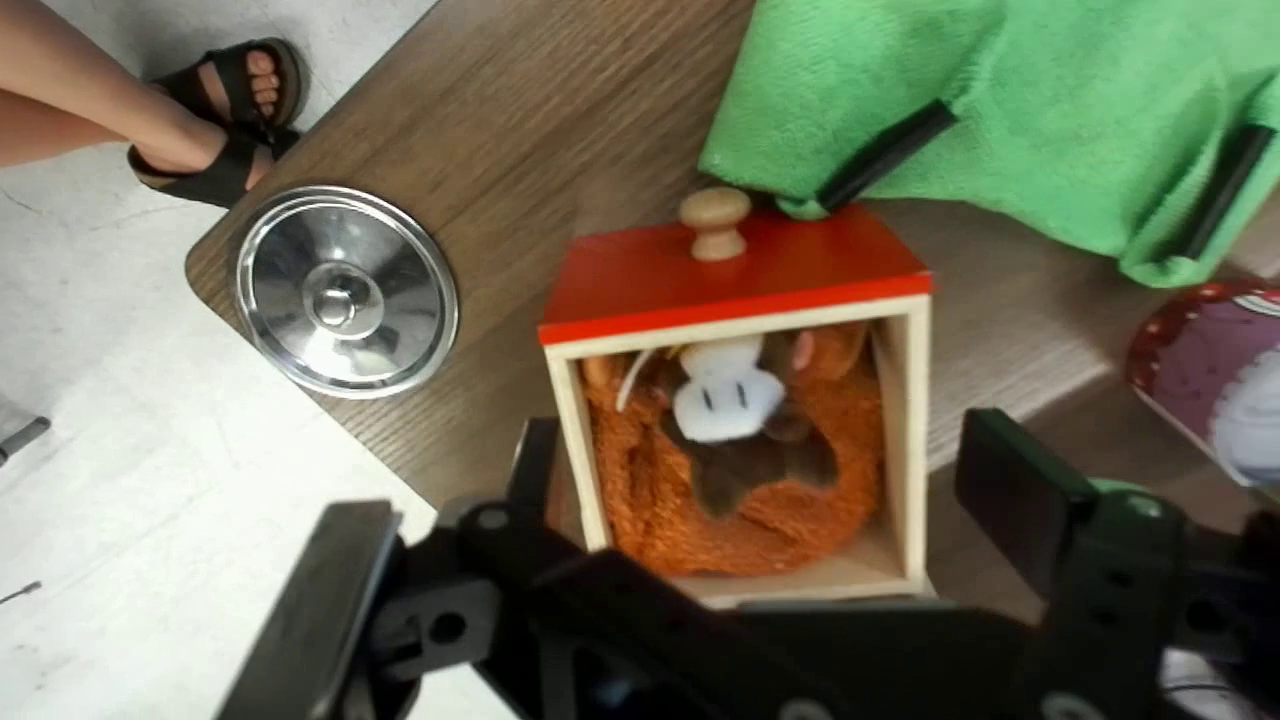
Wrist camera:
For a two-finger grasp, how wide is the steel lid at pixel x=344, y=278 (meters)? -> Around 0.096 meters
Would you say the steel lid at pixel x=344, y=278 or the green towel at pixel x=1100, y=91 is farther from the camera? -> The steel lid
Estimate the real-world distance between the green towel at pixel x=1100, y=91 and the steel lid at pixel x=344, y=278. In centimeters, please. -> Around 29.8 centimeters
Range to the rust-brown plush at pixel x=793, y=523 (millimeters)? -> Around 256 millimeters
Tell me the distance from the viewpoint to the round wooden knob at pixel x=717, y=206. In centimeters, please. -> Around 23.8 centimeters
